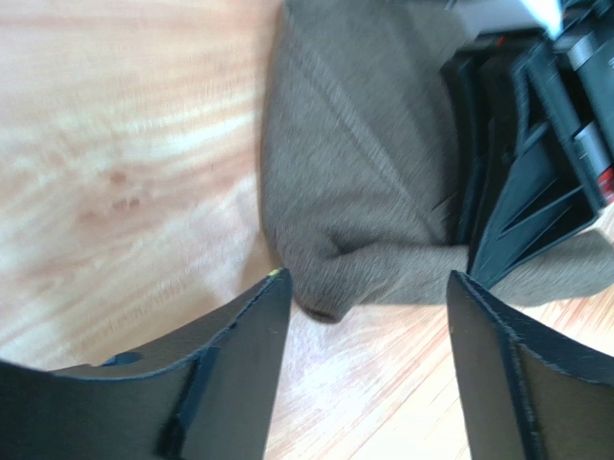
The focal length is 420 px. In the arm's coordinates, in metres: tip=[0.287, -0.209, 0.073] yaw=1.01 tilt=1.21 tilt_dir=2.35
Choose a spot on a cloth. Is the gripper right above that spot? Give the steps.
Cloth: at (360, 198)
Where the gripper would land: (304, 297)
Offset right in the picture ≈ 0.030 m
Offset up in the picture ≈ 0.056 m
Picture right, in the arm's axes = (cos(yaw), sin(yaw)) = (cos(1.01), sin(1.01)) = (0.532, 0.847)
Picture up, in the arm's axes = (-sin(yaw), cos(yaw)) = (-0.847, 0.532)
Move = offset right × picture right + offset up × picture up = 0.030 × (0.532, 0.847) + 0.056 × (-0.847, 0.532) = (-0.031, 0.055) m
New position = tip + move = (0.287, -0.209) + (-0.031, 0.055) = (0.256, -0.154) m
Distance to move = √((-0.031)² + 0.055²) = 0.063 m
Lined up (within 0.02 m)? 0.063 ≥ 0.02, so no
